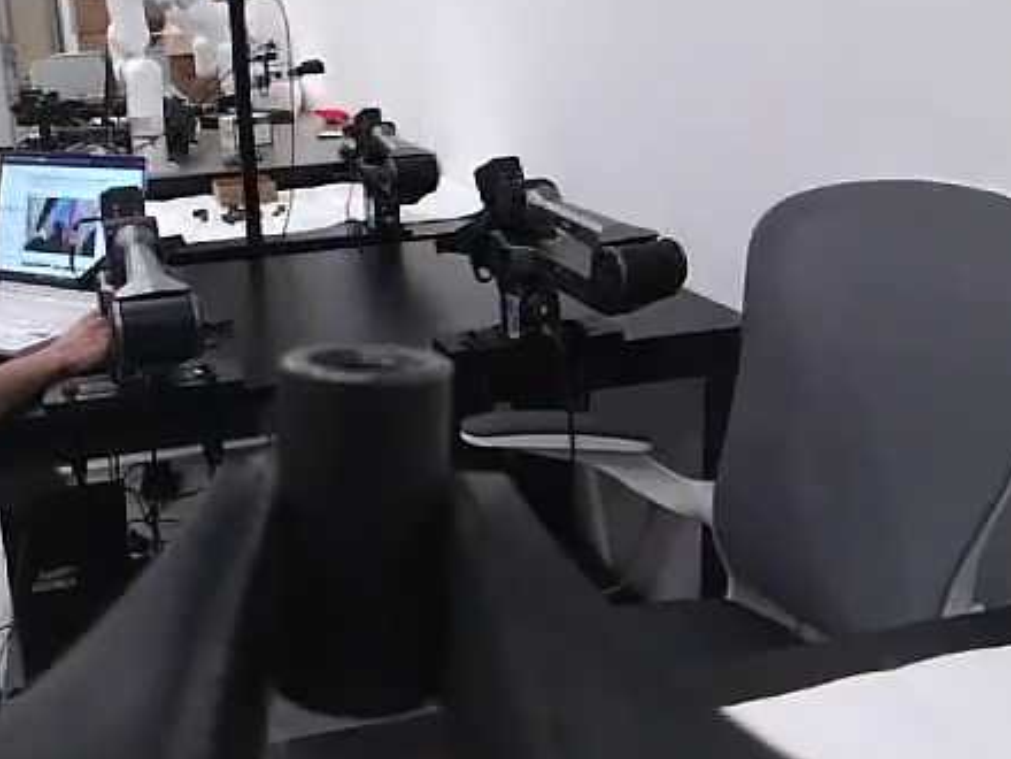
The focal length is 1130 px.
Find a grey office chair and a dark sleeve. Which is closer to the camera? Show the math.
Grey office chair: at (920, 417), depth ~ 113.2 cm
Dark sleeve: at (357, 417), depth ~ 10.8 cm
Compare the depths: 10.8 < 113.2
Closer: dark sleeve
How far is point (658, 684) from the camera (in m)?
0.079
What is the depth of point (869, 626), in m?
1.165
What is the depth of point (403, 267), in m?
2.076
